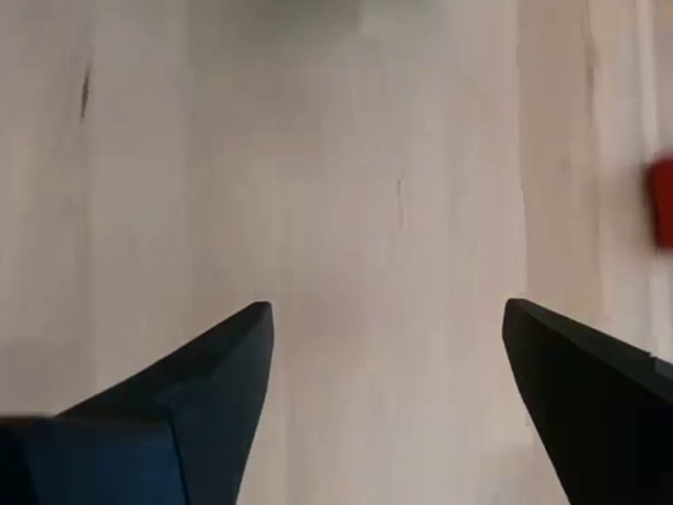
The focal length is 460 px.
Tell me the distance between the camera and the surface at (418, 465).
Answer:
9.8 inches
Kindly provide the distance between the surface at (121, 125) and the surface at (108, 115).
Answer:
0.3 inches
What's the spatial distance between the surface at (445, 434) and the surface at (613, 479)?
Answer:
7.6 inches
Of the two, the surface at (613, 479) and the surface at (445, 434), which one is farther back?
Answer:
the surface at (445, 434)
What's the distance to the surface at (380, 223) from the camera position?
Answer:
9.9 inches
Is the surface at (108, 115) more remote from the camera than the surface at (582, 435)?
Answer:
yep
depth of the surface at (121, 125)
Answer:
9.3 inches
